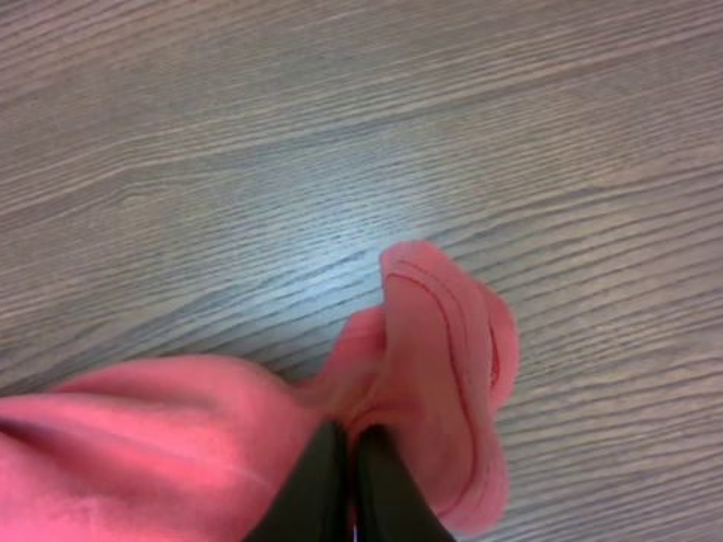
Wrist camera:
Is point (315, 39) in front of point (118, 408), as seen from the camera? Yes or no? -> no
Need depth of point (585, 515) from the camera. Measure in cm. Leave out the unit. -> 32.1
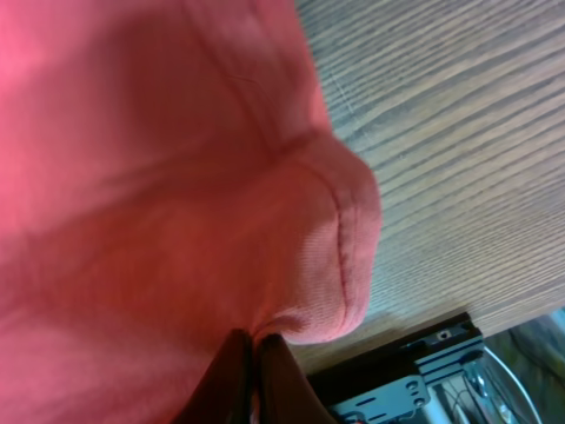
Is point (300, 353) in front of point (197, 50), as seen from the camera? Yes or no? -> no
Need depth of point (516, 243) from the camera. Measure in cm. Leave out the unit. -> 25.1
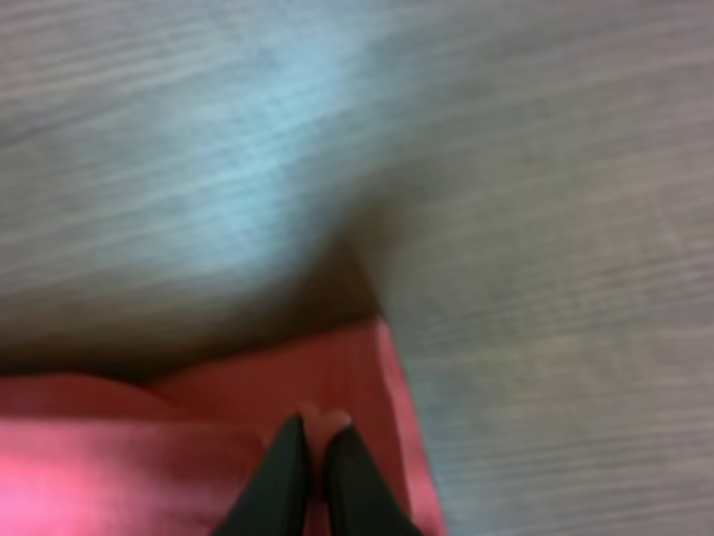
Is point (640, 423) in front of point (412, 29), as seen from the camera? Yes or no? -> no
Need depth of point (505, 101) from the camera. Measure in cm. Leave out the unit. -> 17.1
